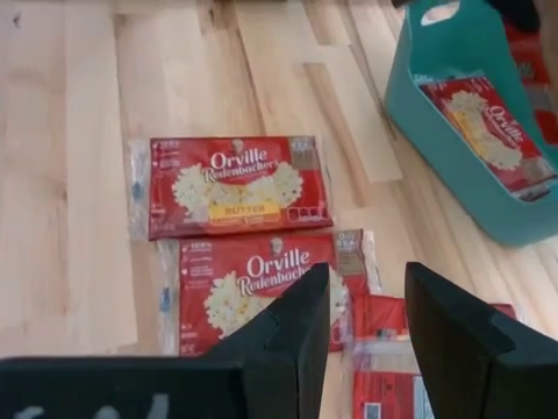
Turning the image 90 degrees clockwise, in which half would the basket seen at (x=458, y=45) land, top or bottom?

bottom

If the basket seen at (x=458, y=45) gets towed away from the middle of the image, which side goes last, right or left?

left

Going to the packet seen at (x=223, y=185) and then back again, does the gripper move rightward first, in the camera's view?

no

